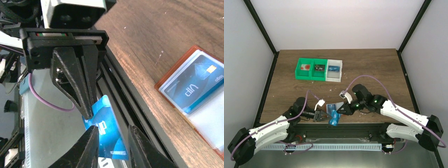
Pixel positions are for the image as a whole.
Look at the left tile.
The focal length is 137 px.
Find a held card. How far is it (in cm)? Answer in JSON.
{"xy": [105, 134], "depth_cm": 12.2}
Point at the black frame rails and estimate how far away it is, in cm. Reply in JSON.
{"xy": [140, 105], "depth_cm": 28.5}
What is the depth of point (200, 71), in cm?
21.7
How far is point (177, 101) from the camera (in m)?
0.231
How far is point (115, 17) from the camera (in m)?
0.401
